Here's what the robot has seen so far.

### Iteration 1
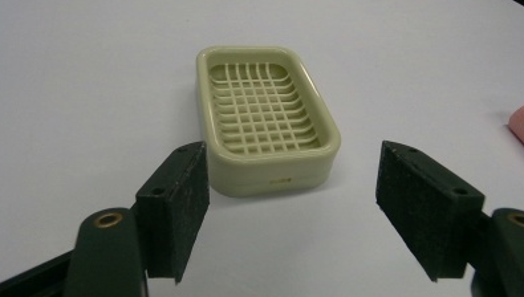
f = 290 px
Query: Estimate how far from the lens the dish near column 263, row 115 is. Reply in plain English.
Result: 8.4 inches or so.
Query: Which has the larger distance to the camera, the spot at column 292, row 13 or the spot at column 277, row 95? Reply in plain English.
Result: My answer is the spot at column 292, row 13.
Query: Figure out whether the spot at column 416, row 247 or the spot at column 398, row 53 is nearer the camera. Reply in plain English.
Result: Closer: the spot at column 416, row 247

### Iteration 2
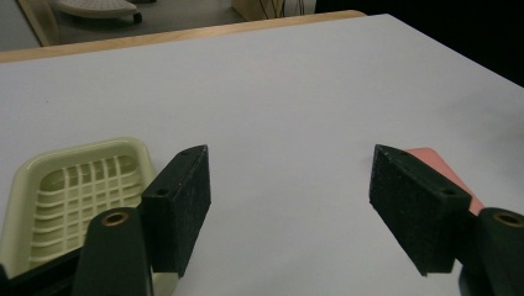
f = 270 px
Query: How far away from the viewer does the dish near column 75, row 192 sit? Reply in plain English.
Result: I'd say 7.8 inches.
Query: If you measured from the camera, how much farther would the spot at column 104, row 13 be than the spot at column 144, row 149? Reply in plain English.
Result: Something like 52.4 inches.
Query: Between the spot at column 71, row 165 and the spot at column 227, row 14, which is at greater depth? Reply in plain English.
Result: The spot at column 227, row 14 is further away.
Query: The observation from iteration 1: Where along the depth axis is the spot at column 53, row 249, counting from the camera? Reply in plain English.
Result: 5.9 inches.
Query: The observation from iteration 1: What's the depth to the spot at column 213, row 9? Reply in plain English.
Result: About 13.7 inches from the camera.

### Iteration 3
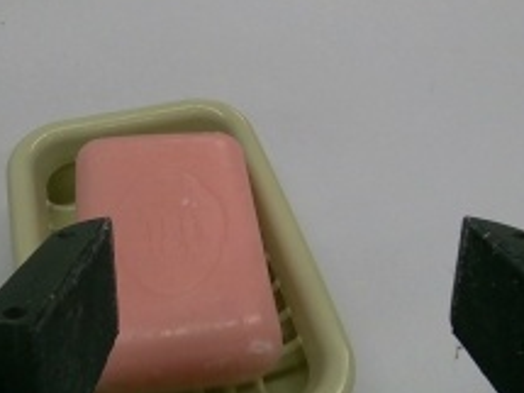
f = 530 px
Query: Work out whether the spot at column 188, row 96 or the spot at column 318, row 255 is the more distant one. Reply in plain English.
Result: It's the spot at column 188, row 96.
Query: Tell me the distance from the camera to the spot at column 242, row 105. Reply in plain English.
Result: Its depth is about 9.6 inches.
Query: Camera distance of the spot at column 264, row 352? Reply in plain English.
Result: Depth: 5.4 inches.
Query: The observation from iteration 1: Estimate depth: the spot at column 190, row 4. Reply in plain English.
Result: The camera is 13.7 inches from the spot at column 190, row 4.
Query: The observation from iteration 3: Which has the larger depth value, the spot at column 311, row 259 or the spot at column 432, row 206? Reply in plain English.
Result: The spot at column 432, row 206 sits farther back.
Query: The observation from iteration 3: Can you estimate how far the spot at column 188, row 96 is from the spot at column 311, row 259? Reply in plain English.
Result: My estimate is 4.5 inches.
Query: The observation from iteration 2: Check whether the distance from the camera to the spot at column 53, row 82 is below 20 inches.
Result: yes
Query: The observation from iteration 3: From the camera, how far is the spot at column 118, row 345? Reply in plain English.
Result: About 5.1 inches.
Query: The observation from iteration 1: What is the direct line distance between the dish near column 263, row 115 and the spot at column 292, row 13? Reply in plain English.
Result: I get 8.6 inches.
